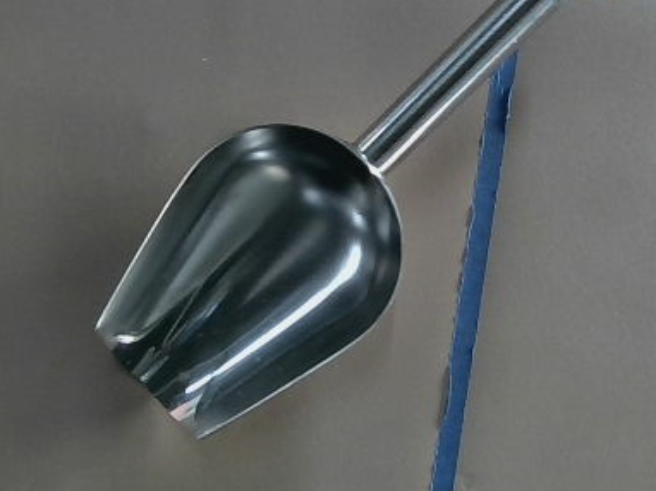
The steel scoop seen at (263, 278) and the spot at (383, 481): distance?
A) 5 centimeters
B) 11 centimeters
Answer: B
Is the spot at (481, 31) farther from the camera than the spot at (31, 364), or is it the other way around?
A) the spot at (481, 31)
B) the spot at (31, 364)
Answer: B
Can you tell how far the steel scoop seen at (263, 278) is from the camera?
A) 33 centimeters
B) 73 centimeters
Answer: A
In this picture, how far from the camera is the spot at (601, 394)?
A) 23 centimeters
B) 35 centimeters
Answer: B
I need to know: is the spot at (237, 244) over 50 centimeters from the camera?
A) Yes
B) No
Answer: B
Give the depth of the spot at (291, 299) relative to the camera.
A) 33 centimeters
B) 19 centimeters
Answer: A
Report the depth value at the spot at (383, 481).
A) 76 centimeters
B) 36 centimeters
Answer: B
